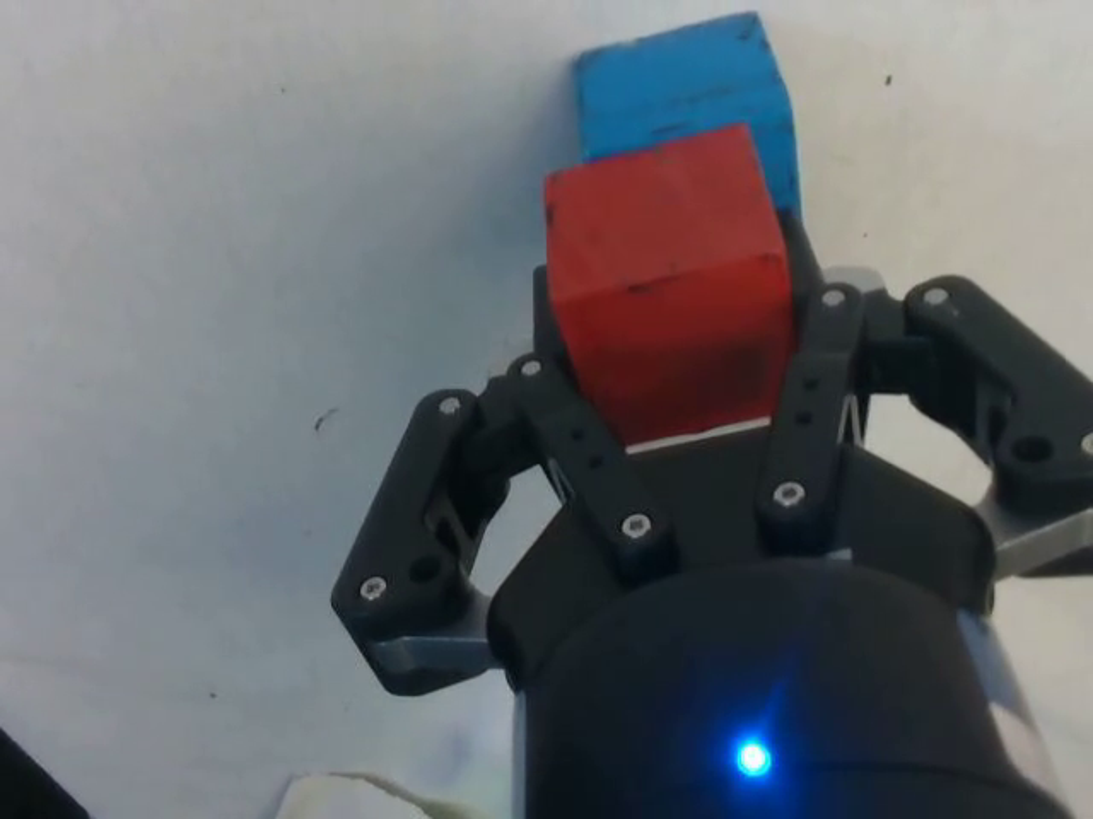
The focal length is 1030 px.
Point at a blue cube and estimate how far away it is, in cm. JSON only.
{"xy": [690, 94], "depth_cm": 25.0}
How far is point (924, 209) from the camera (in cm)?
31.8
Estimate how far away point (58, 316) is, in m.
0.345
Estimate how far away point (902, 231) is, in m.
0.324
